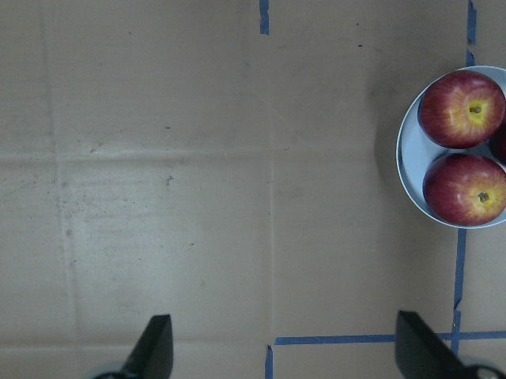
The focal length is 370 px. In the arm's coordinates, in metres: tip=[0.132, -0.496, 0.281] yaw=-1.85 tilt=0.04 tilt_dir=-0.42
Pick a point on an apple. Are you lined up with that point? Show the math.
Apple: pixel (462, 106)
Going straight down, the gripper lands at: (264, 221)
Offset right in the image ~ 0.195 m
Offset up in the image ~ 0.121 m
Image right, in the arm's axes = (cos(yaw), sin(yaw)) = (cos(-1.85), sin(-1.85)) = (-0.276, -0.961)
Image up, in the arm's axes = (-sin(yaw), cos(yaw)) = (0.961, -0.276)
Move = offset right * image right + offset up * image up = 0.195 * (-0.276, -0.961) + 0.121 * (0.961, -0.276) = (0.062, -0.221) m
Goal = tip + move = (0.132, -0.496) + (0.062, -0.221) = (0.194, -0.717) m
Distance to move = sqrt(0.062**2 + (-0.221)**2) = 0.230 m
Lined up (within 0.02 m)? 0.230 >= 0.02, so no
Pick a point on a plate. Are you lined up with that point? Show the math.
Plate: pixel (417, 151)
Going straight down, the gripper lands at: (264, 221)
Offset right in the image ~ 0.179 m
Offset up in the image ~ 0.079 m
Image right, in the arm's axes = (cos(yaw), sin(yaw)) = (cos(-1.85), sin(-1.85)) = (-0.276, -0.961)
Image up, in the arm's axes = (-sin(yaw), cos(yaw)) = (0.961, -0.276)
Move = offset right * image right + offset up * image up = 0.179 * (-0.276, -0.961) + 0.079 * (0.961, -0.276) = (0.027, -0.194) m
Goal = tip + move = (0.132, -0.496) + (0.027, -0.194) = (0.159, -0.690) m
Distance to move = sqrt(0.027**2 + (-0.194)**2) = 0.196 m
Lined up (within 0.02 m)? 0.196 >= 0.02, so no
